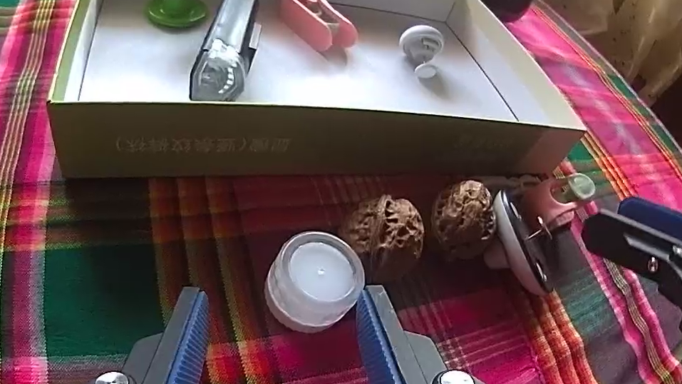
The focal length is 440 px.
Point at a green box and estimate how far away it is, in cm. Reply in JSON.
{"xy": [312, 140], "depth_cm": 15.2}
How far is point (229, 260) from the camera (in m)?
0.141
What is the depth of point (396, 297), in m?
0.145
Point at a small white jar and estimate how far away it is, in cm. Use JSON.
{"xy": [316, 280], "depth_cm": 12.3}
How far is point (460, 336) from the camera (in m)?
0.140
